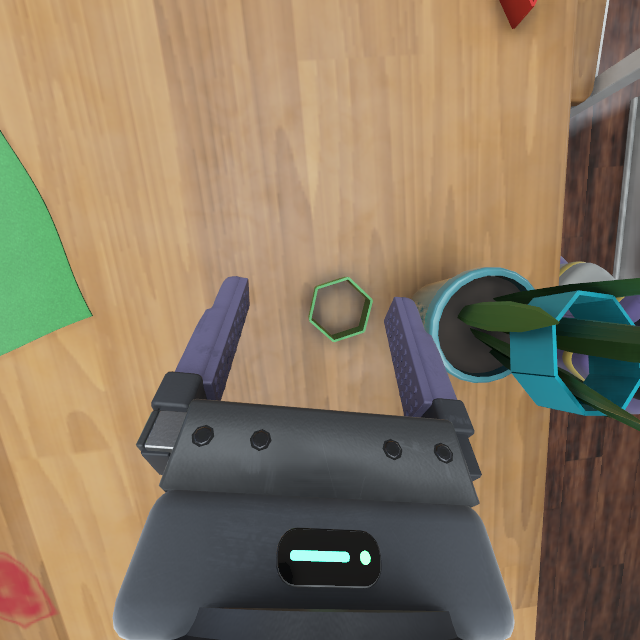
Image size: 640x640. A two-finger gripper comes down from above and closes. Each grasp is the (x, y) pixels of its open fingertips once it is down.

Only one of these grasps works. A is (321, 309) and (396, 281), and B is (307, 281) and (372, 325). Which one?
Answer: B

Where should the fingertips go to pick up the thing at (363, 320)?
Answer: [[311, 336], [366, 278]]

